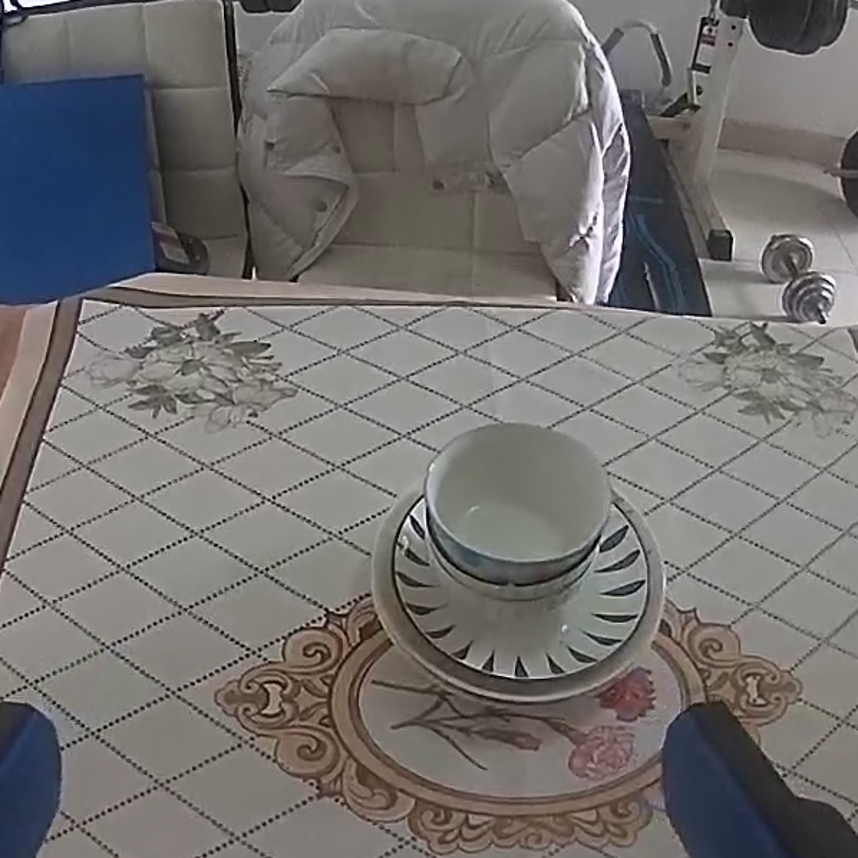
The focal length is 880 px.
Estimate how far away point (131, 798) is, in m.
0.528
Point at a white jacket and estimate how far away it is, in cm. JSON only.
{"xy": [505, 78], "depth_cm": 114.3}
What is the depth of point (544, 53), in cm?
111.2
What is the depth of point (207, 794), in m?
0.531
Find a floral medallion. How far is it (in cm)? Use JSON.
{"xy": [353, 719], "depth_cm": 56.4}
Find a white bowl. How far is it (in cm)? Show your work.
Pixel: (512, 498)
Edges: (426, 510), (607, 510)
Span in the image = 607 - 426 = 181 px
Physical span ≈ 11.1 cm
Depth = focal length · physical span / span in the image = 880 · 11.1 / 181 = 54.0 cm
